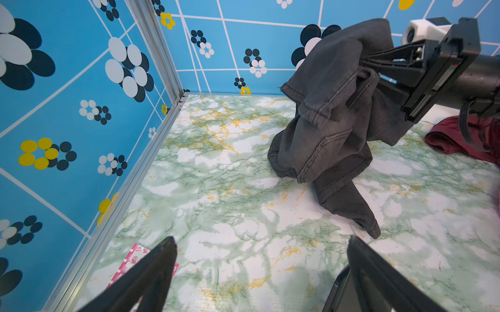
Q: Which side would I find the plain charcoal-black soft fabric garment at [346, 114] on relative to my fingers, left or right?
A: right
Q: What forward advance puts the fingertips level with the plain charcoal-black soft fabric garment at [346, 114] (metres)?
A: ~0.153 metres
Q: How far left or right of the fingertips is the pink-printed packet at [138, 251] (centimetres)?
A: 19.9 centimetres to the left
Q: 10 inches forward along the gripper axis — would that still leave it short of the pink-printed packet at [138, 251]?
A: no
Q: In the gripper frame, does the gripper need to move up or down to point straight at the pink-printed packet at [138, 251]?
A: down
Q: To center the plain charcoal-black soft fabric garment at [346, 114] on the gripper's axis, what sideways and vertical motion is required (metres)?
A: 0.114 metres to the right and 0.022 metres up
